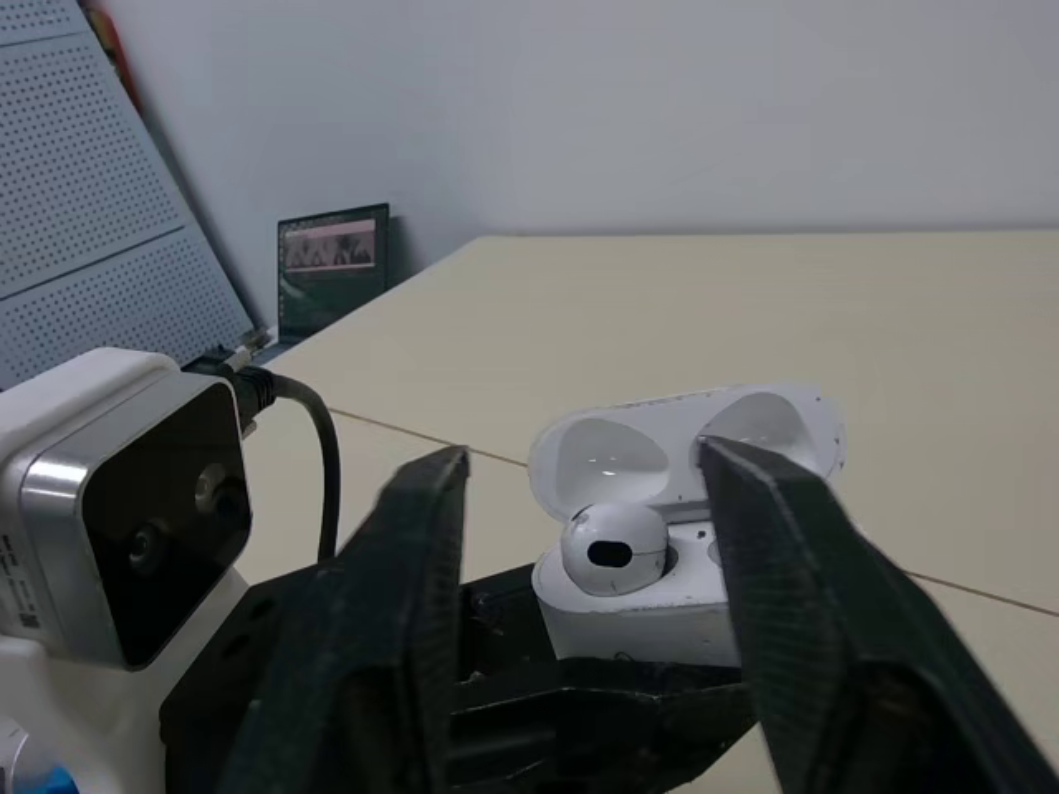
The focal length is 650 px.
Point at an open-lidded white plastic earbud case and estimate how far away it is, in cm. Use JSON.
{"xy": [619, 454], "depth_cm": 11.1}
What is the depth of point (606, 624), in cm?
9.9
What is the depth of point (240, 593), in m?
0.14
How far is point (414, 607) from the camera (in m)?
0.07
